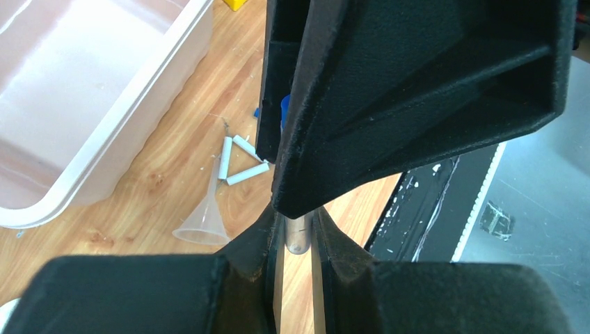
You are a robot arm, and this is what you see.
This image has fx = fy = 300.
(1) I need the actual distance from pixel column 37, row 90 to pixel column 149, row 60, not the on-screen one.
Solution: 216 mm.
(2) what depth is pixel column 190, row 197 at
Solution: 371 mm.
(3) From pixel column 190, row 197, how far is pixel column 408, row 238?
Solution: 299 mm.
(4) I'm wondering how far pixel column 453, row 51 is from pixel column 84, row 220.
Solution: 404 mm.
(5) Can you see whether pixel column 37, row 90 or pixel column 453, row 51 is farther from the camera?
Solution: Pixel column 37, row 90.
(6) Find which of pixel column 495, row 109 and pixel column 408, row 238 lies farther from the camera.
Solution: Pixel column 408, row 238.
